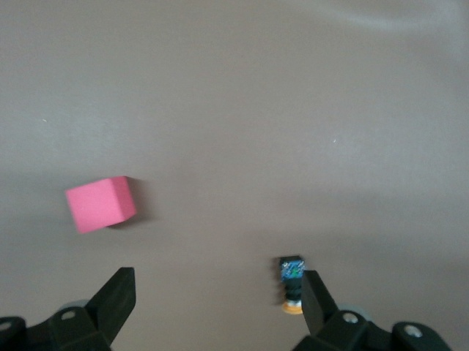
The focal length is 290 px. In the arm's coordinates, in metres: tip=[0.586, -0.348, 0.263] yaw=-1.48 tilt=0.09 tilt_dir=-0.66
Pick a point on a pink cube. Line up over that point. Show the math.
Pink cube: at (100, 204)
Going straight down, the gripper lands at: (219, 216)
Gap right in the picture ~ -0.151 m
Gap up in the picture ~ 0.029 m
Picture right, in the arm's axes = (cos(yaw), sin(yaw)) = (cos(-1.48), sin(-1.48)) = (0.091, -0.996)
Picture up, in the arm's axes = (-sin(yaw), cos(yaw)) = (0.996, 0.091)
Move = gap right * picture right + gap up * picture up = -0.151 * (0.091, -0.996) + 0.029 * (0.996, 0.091) = (0.015, 0.153) m
New position = tip + move = (0.586, -0.348) + (0.015, 0.153) = (0.601, -0.195) m
Distance to move = sqrt(0.015**2 + 0.153**2) = 0.154 m
Lined up to begin with (within 0.02 m)? 0.154 >= 0.02, so no
